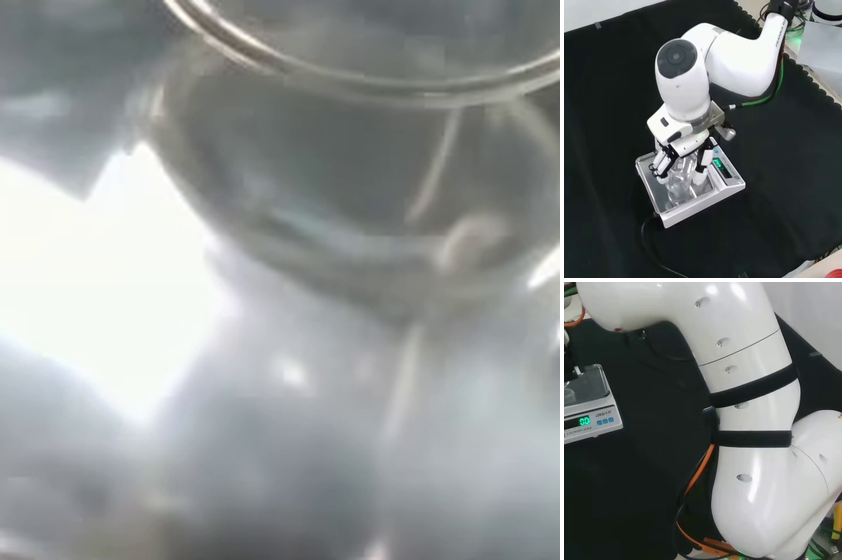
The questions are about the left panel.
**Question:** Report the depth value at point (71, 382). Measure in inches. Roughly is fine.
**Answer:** about 9in

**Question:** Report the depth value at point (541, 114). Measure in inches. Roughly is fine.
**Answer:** about 11in

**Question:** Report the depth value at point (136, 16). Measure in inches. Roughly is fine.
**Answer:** about 11in

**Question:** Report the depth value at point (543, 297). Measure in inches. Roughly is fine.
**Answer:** about 10in

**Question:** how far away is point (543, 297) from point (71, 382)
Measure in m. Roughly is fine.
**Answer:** about 0.08m

